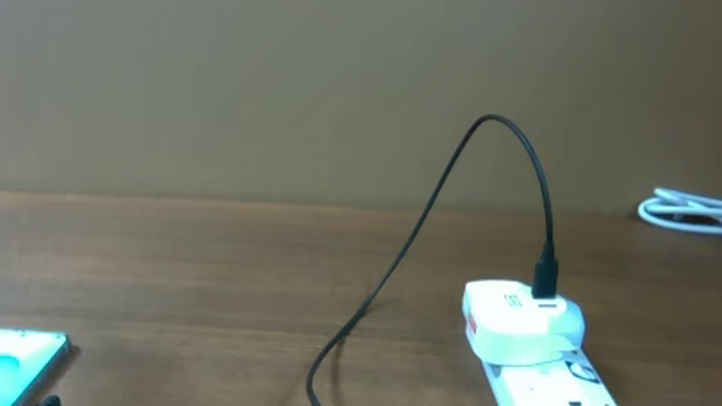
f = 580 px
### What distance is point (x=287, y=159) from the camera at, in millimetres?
627 mm

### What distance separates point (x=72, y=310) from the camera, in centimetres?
43.8 cm

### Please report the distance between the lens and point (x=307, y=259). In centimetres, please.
52.8 cm

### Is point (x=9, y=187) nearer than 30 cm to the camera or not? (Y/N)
N

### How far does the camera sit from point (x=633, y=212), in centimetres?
64.8 cm

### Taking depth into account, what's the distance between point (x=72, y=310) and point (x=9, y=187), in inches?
11.5 in

